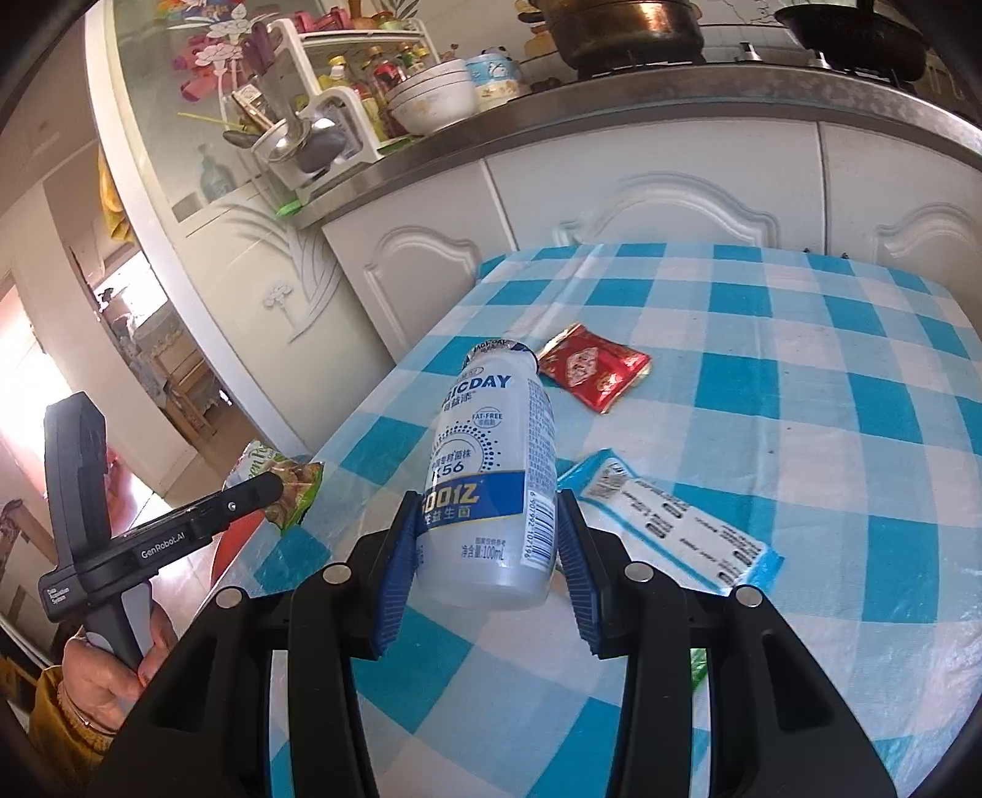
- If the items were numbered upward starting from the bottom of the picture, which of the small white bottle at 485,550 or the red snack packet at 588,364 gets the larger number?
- The red snack packet.
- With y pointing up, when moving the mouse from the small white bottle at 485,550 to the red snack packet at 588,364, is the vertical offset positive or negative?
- Positive.
